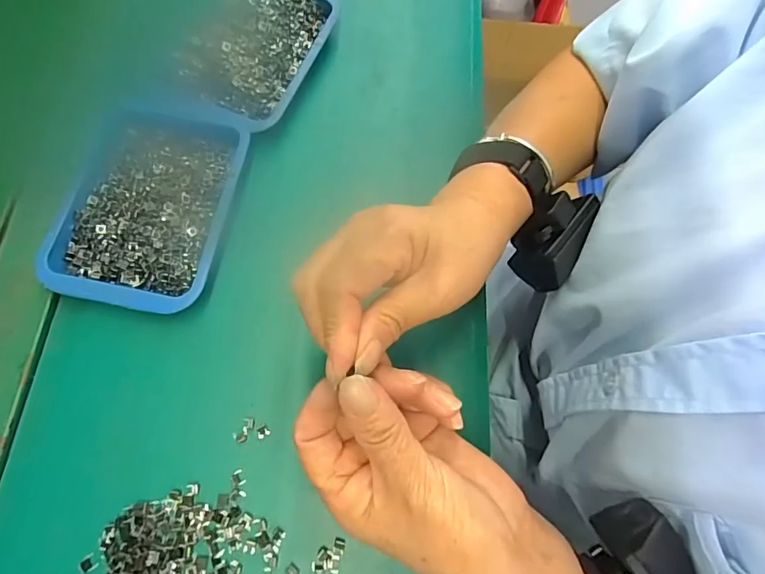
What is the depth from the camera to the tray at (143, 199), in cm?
34.2
